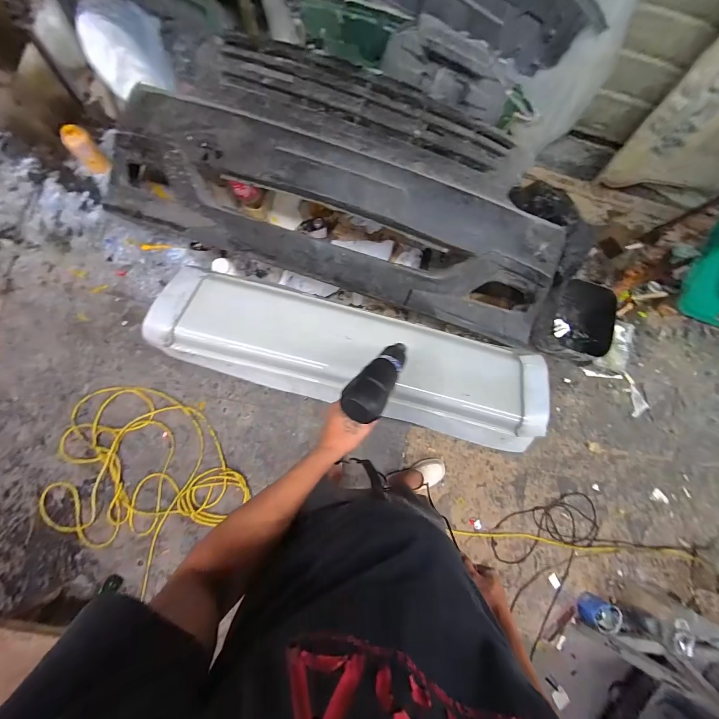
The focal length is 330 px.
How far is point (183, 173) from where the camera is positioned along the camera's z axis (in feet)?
3.702

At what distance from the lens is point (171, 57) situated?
5.485 feet

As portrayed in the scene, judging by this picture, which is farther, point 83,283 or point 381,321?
point 83,283

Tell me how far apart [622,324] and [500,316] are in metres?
0.753

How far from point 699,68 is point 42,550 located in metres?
3.384

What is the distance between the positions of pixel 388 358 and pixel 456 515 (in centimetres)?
113.6

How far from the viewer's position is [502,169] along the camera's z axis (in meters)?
1.179

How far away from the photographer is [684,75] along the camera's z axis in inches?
57.27

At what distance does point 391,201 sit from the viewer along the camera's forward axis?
1.065 m

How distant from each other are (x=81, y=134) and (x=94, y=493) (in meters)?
1.467

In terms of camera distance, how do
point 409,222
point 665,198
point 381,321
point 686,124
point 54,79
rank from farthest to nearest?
1. point 665,198
2. point 686,124
3. point 54,79
4. point 409,222
5. point 381,321

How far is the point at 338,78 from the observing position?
111.8cm

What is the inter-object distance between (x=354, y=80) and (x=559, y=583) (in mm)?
2143

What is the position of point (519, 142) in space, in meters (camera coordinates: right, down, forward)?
(0.793, -1.077, 1.622)

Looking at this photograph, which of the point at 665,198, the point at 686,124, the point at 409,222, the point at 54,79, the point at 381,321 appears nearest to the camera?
the point at 381,321

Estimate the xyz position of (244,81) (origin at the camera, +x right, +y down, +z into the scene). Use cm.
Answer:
(-39.1, -95.1, 111.9)

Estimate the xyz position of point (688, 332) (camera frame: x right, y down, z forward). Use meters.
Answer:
(1.636, -0.136, 1.626)

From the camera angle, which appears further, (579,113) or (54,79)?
(579,113)

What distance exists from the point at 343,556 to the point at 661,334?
2.005 metres

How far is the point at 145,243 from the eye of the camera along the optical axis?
148.8cm

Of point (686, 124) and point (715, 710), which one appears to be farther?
point (686, 124)

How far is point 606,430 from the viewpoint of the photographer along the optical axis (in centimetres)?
155.7

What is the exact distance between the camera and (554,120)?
1.661m
